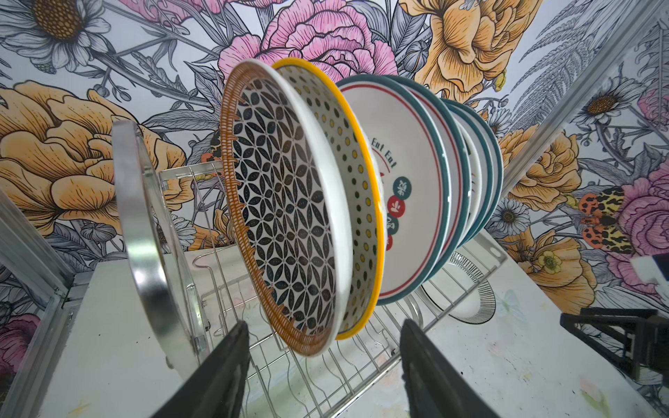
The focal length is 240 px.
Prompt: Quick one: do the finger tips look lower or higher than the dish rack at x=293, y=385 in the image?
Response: Higher.

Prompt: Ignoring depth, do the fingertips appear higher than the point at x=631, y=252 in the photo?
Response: No.

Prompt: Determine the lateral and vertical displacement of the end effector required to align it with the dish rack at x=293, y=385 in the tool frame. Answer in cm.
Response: Left by 5.3 centimeters, then down by 36.8 centimeters.

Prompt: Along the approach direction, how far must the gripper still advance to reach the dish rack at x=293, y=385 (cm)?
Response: 17.4 centimeters.

